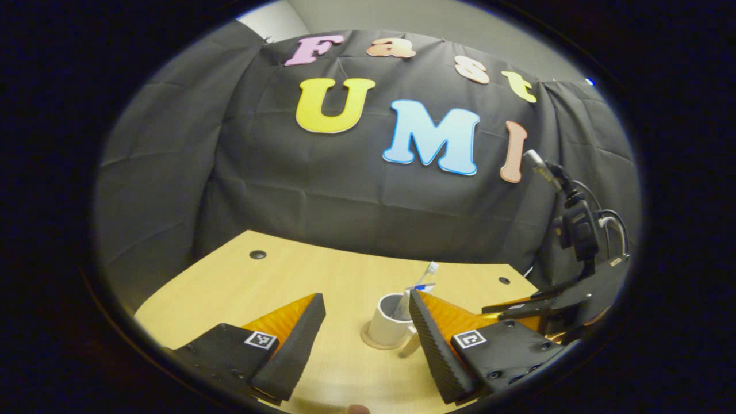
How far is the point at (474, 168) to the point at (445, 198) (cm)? 22.6 cm
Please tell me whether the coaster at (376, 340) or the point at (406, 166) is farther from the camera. the point at (406, 166)
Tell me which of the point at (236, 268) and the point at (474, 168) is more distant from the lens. the point at (474, 168)
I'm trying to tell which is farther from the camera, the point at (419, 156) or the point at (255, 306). the point at (419, 156)
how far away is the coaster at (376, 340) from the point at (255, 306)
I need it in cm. 30.3 cm
